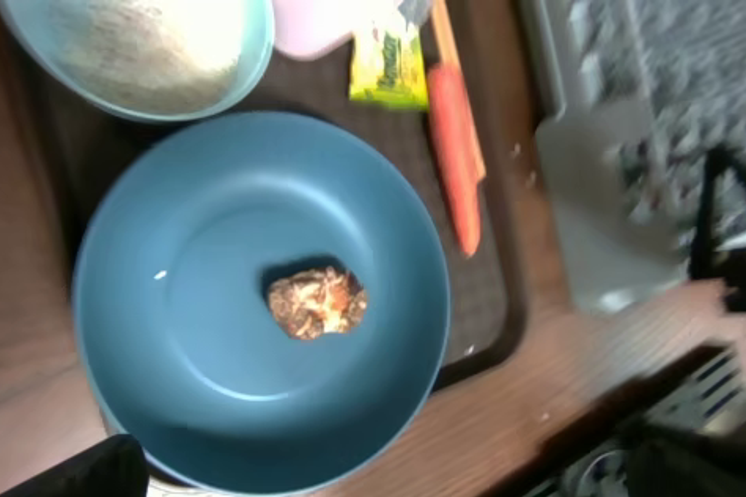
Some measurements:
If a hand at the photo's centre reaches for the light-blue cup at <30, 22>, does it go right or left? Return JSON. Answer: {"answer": "left"}
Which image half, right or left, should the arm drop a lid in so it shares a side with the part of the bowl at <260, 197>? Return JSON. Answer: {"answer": "left"}
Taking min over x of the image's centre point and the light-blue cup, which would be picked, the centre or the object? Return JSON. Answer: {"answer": "the object"}
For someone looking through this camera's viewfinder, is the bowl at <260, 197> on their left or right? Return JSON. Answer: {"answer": "left"}
